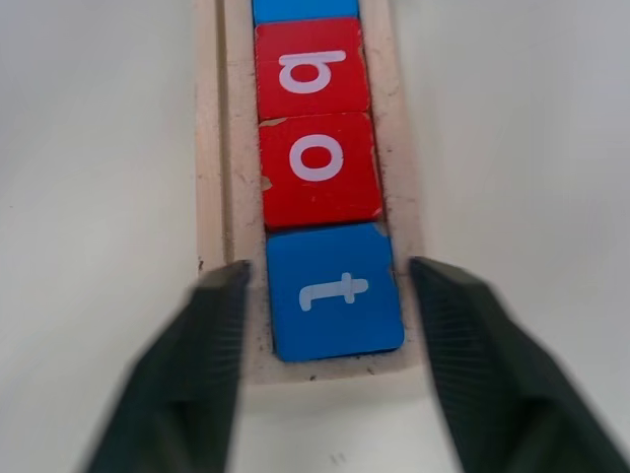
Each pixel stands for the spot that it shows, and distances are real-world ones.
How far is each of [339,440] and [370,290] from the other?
41mm

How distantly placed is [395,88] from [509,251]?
0.058 m

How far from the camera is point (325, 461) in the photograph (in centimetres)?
10.2

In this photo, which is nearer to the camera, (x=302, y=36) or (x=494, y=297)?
(x=494, y=297)

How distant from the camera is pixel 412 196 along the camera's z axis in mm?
109

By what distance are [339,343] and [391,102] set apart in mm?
69

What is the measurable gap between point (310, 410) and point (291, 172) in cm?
6.4

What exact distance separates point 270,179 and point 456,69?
7.3 centimetres

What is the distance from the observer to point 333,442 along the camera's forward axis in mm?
104

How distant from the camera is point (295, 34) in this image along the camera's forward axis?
116mm

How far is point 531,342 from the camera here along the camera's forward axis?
0.221 feet

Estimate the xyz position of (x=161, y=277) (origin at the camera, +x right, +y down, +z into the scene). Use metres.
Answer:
(-0.046, 0.012, 0.120)

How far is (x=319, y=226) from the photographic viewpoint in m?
0.103

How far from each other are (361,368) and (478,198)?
6.1 cm

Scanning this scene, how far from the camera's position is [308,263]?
0.331 feet

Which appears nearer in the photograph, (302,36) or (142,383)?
(142,383)

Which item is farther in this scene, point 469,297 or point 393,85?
point 393,85

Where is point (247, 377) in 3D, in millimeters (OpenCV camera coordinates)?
(-17, 35, 100)

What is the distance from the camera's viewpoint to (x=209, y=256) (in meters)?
0.108

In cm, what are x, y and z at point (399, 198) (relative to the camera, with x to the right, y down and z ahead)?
(2.3, -1.0, 10.9)

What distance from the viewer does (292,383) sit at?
0.333 ft
